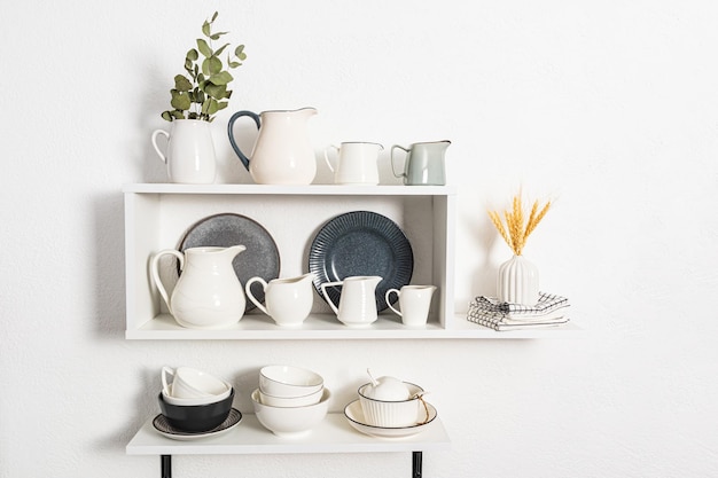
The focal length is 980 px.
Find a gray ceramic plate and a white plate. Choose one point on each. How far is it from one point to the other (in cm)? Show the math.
Gray ceramic plate: pixel (361, 253), depth ≈ 213.8 cm
White plate: pixel (384, 431), depth ≈ 201.0 cm
Offset across the image ≈ 36.4 cm
Depth offset = 213.8 − 201.0 = 12.8 cm
Straight-line distance = √(offset across the image² + depth offset²) = √(36.4² + 12.8²) = 38.6 cm
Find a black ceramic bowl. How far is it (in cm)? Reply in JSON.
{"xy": [196, 414], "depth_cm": 198.6}
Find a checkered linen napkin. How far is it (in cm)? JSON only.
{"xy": [519, 313], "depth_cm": 203.8}
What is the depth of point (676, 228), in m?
2.204
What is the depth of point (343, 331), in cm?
201.4
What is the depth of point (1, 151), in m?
2.133
